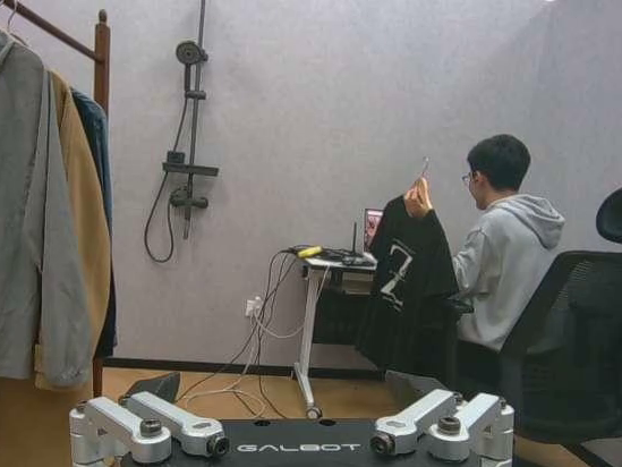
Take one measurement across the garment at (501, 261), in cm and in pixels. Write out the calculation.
Physical span ≈ 53.2 cm
Edge pixels: (459, 333), (539, 199)
Span in the image = √((539 - 459)² + (333 - 199)²) = 156 px
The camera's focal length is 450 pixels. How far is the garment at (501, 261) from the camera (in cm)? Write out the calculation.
Distance from the camera = focal length × physical span / span in the image = 450 × 53.2 / 156 = 153.5 cm
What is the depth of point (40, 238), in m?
0.852
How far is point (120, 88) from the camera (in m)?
2.237
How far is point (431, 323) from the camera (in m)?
1.640
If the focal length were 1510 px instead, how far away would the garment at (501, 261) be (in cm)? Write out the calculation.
Distance from the camera = focal length × physical span / span in the image = 1510 × 53.2 / 156 = 514.9 cm
